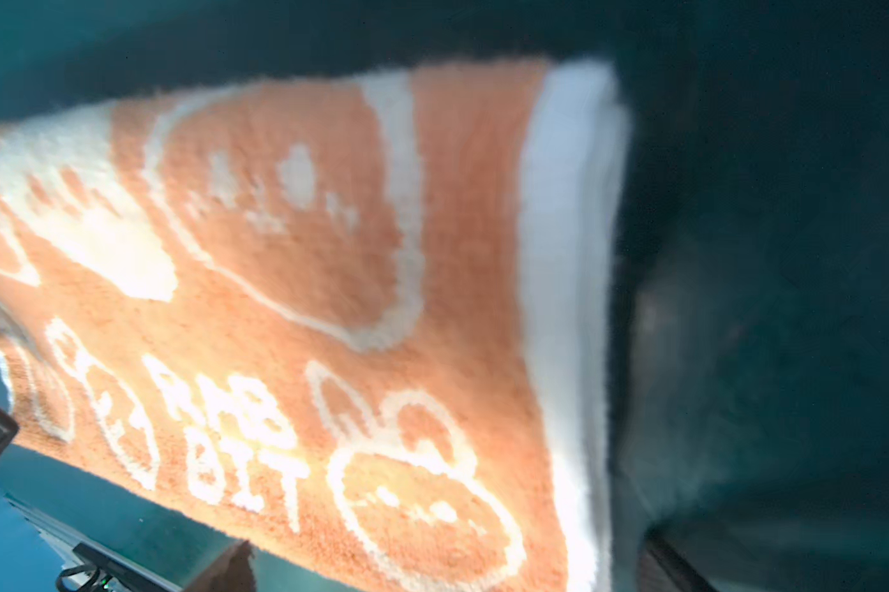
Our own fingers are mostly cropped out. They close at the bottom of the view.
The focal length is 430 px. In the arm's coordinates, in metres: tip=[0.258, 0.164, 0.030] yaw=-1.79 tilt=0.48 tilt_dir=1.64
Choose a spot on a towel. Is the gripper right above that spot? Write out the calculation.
Towel: pixel (276, 288)
Going straight down, the gripper lands at: (456, 516)
Gap right in the image ≈ -0.043 m
Gap up in the image ≈ 0.050 m
Image right, in the arm's axes = (cos(yaw), sin(yaw)) = (cos(-1.79), sin(-1.79)) = (-0.217, -0.976)
Image up, in the arm's axes = (-sin(yaw), cos(yaw)) = (0.976, -0.217)
Move = gap right * image right + gap up * image up = -0.043 * (-0.217, -0.976) + 0.050 * (0.976, -0.217) = (0.058, 0.031) m
Goal = tip + move = (0.258, 0.164) + (0.058, 0.031) = (0.316, 0.195) m
Distance to move = sqrt(0.058^2 + 0.031^2) = 0.066 m
Lined up (within 0.02 m)? 0.066 >= 0.02, so no
